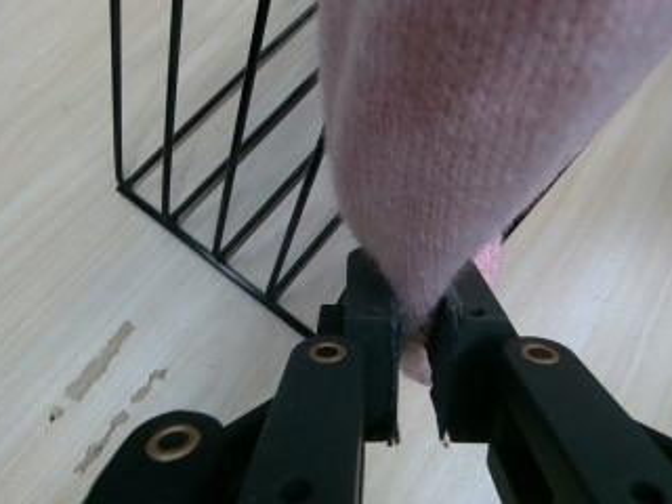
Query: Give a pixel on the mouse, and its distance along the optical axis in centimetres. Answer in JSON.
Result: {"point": null, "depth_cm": null}
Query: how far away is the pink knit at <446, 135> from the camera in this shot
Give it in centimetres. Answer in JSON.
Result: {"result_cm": 6.7}
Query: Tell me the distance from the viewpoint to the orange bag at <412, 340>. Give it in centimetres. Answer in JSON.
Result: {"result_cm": null}
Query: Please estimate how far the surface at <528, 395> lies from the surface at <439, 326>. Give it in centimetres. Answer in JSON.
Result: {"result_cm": 2.8}
